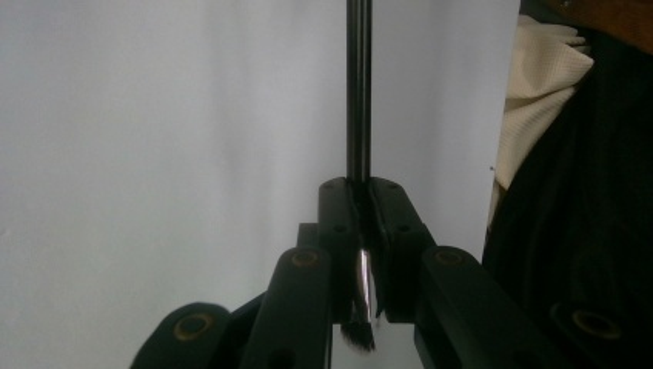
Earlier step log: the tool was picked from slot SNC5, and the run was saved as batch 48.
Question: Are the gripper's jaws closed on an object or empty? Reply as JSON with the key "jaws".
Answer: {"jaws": "closed on an object"}

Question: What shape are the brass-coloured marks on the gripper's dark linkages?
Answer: Round, like rings

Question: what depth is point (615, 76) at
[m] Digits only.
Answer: 0.24

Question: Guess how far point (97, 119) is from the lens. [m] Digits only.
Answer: 0.15

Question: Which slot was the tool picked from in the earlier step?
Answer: The tool was picked from slot SNC5.

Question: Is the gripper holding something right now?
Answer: Yes, it is.

